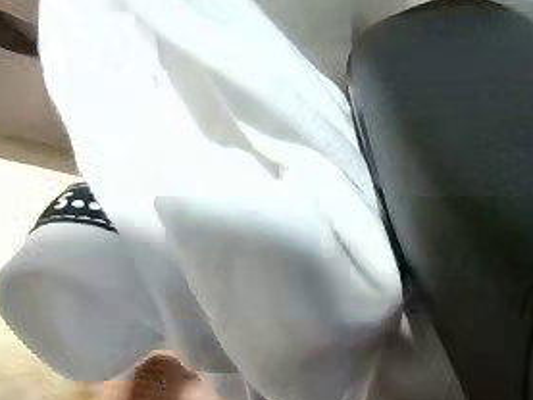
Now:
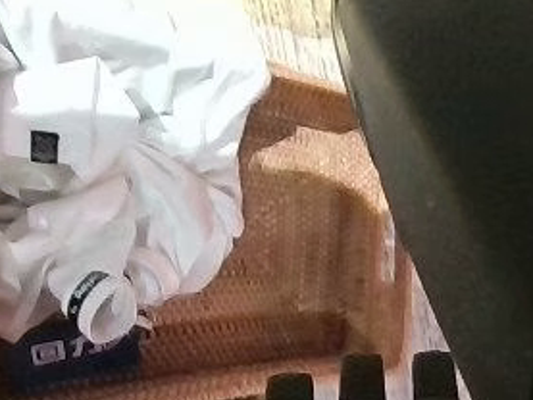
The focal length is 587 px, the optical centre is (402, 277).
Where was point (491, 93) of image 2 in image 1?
on the gripper
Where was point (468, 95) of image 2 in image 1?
on the gripper
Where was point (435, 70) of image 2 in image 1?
on the gripper
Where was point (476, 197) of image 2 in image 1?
on the gripper
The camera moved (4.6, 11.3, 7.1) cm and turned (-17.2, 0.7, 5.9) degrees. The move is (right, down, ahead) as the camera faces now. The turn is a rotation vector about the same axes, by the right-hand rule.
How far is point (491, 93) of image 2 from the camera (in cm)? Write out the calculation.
Match in image 1: it moves with the camera, so can't triangulate
Depth ≈ 6.6 cm
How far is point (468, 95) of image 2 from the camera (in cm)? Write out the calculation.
Match in image 1: it moves with the camera, so can't triangulate
Depth ≈ 6.7 cm
